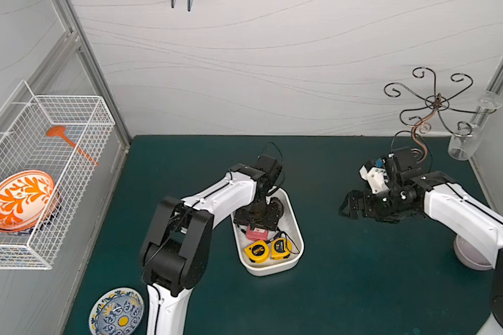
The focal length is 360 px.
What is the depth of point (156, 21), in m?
0.940
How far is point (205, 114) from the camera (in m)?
1.198
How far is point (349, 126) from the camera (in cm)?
124.7
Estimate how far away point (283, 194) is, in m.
1.010
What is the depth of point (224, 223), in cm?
64.7
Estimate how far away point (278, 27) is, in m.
0.959
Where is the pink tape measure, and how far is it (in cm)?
(253, 233), 97.4 cm
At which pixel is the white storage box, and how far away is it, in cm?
(288, 225), 100.7 cm
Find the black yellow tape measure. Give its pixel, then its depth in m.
(281, 247), 0.943 m
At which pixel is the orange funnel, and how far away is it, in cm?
(54, 131), 79.3 cm
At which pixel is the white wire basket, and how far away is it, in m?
(14, 204), 0.644 m
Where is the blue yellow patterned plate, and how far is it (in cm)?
(121, 312), 84.8 cm
